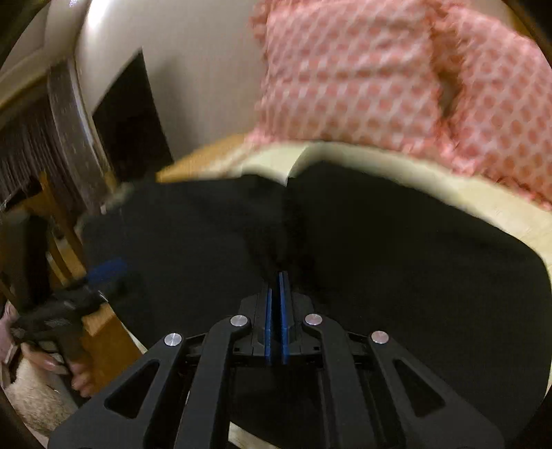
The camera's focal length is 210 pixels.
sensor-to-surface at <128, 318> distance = 0.151 meters
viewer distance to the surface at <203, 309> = 0.165 meters
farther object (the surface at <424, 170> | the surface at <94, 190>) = the surface at <94, 190>
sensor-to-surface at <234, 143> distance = 0.585 meters
